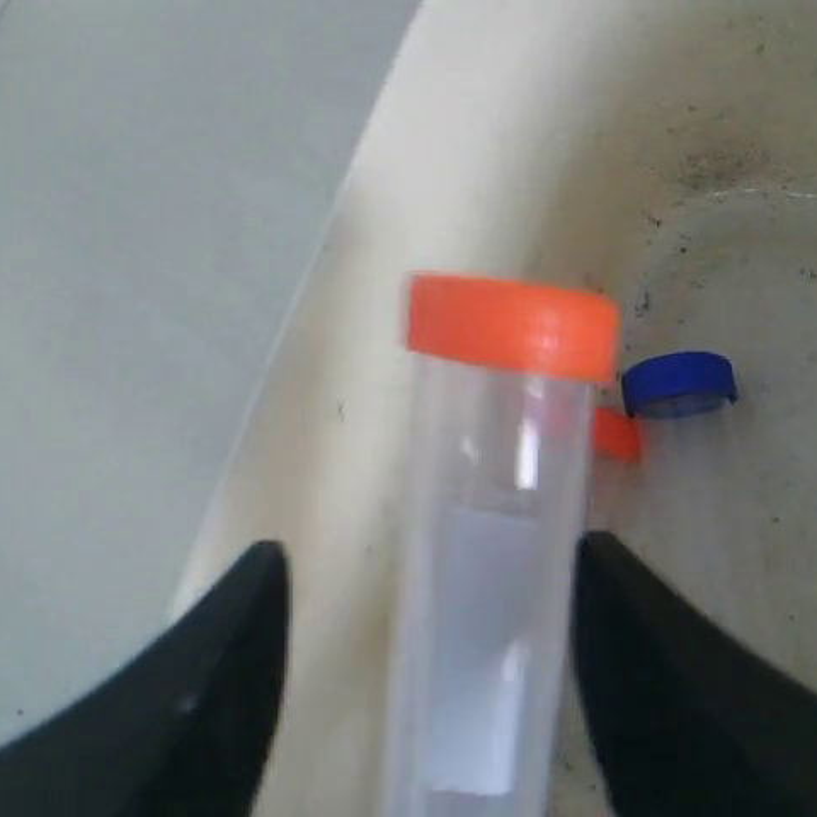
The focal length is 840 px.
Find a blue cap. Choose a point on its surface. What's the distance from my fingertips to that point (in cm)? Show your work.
Where the fingertips would meet: pixel (425, 602), depth ≈ 12.0 cm
Blue cap: pixel (683, 383), depth ≈ 27.0 cm
Forward = object depth − fingertip depth = 27.0 − 12.0 = 15.0 cm
Right of the fingertips ≈ 8.2 cm
Down from the fingertips ≈ -3.0 cm
Distance = √(forward² + right² + down²) = √(15.0² + 8.2² + (-3.0)²) = 17.4 cm
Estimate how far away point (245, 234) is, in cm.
43.6
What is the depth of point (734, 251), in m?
0.30
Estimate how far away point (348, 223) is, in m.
0.21
